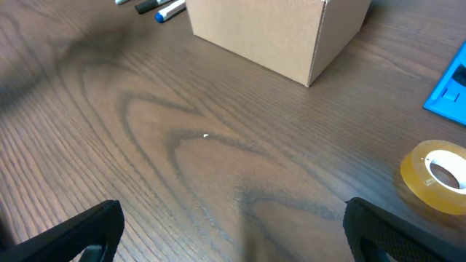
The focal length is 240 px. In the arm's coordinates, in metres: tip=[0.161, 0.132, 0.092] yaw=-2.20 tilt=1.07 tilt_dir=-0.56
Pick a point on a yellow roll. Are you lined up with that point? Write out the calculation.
Yellow roll: pixel (437, 152)
Where the gripper would land, going straight down: (247, 257)
Offset right in the image ≈ 0.160 m
Offset up in the image ≈ 0.071 m
Image right, in the arm's axes = (cos(yaw), sin(yaw)) = (cos(-2.20), sin(-2.20)) = (-0.589, -0.808)
Image up, in the arm's axes = (-sin(yaw), cos(yaw)) = (0.808, -0.589)
Move = offset right × image right + offset up × image up = 0.160 × (-0.589, -0.808) + 0.071 × (0.808, -0.589) = (-0.037, -0.171) m
New position = tip + move = (0.161, 0.132) + (-0.037, -0.171) = (0.124, -0.039) m
Distance to move = √((-0.037)² + (-0.171)²) = 0.175 m
Lined up (within 0.02 m)? 0.175 ≥ 0.02, so no
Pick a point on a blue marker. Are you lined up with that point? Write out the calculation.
Blue marker: pixel (164, 17)
Where the gripper would land, going straight down: (247, 257)
Offset right in the image ≈ -0.119 m
Offset up in the image ≈ 0.337 m
Image right, in the arm's axes = (cos(yaw), sin(yaw)) = (cos(-2.20), sin(-2.20)) = (-0.589, -0.808)
Image up, in the arm's axes = (-sin(yaw), cos(yaw)) = (0.808, -0.589)
Move = offset right × image right + offset up × image up = -0.119 × (-0.589, -0.808) + 0.337 × (0.808, -0.589) = (0.342, -0.102) m
New position = tip + move = (0.161, 0.132) + (0.342, -0.102) = (0.503, 0.030) m
Distance to move = √(0.342² + (-0.102)²) = 0.357 m
Lined up (within 0.02 m)? 0.357 ≥ 0.02, so no
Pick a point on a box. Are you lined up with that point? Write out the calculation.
Box: pixel (290, 35)
Where the gripper would land, going straight down: (247, 257)
Offset right in the image ≈ 0.054 m
Offset up in the image ≈ 0.186 m
Image right, in the arm's axes = (cos(yaw), sin(yaw)) = (cos(-2.20), sin(-2.20)) = (-0.589, -0.808)
Image up, in the arm's axes = (-sin(yaw), cos(yaw)) = (0.808, -0.589)
Move = offset right × image right + offset up × image up = 0.054 × (-0.589, -0.808) + 0.186 × (0.808, -0.589) = (0.118, -0.153) m
New position = tip + move = (0.161, 0.132) + (0.118, -0.153) = (0.279, -0.021) m
Distance to move = √(0.118² + (-0.153)²) = 0.193 m
Lined up (within 0.02 m)? 0.193 ≥ 0.02, so no
